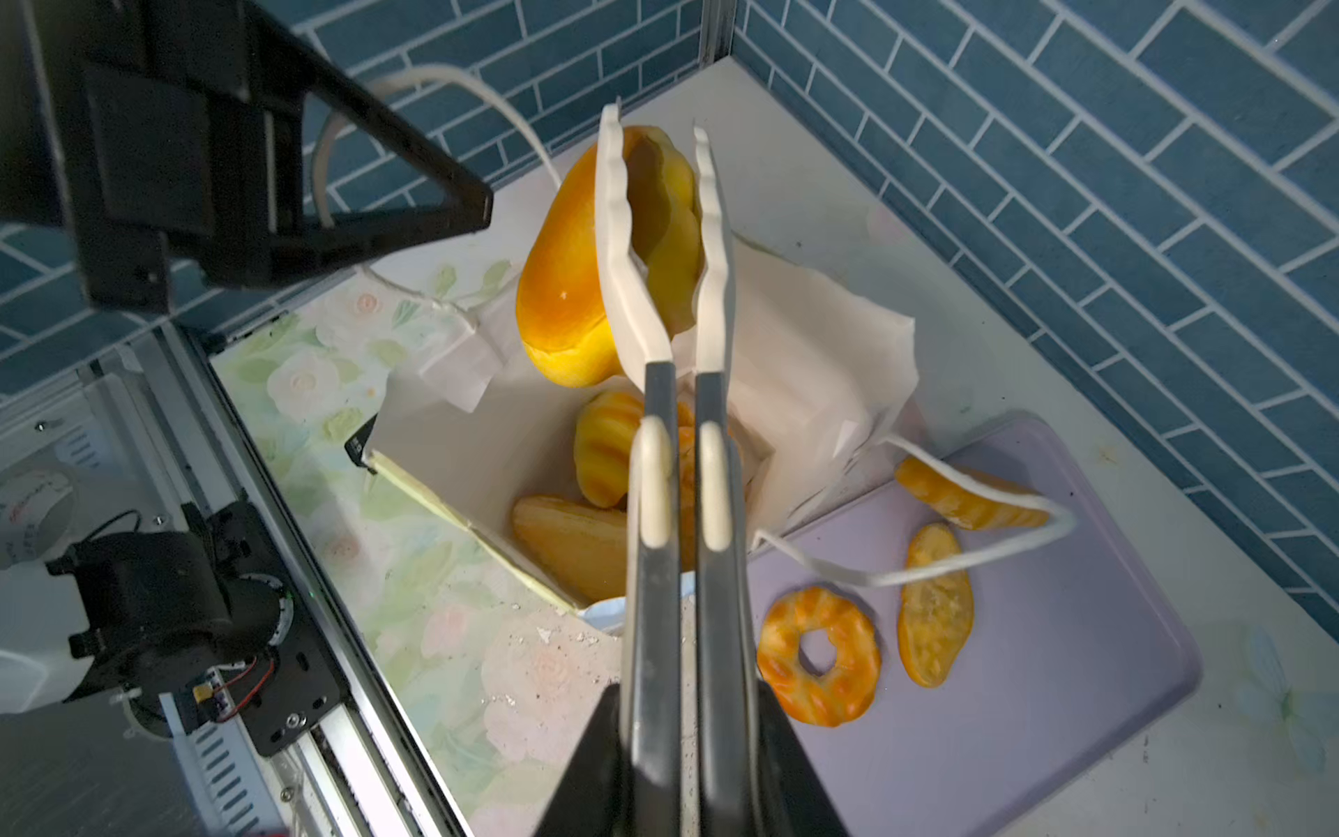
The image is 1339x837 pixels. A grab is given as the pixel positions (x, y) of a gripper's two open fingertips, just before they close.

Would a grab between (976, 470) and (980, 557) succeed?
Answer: Yes

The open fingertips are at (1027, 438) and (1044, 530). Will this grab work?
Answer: No

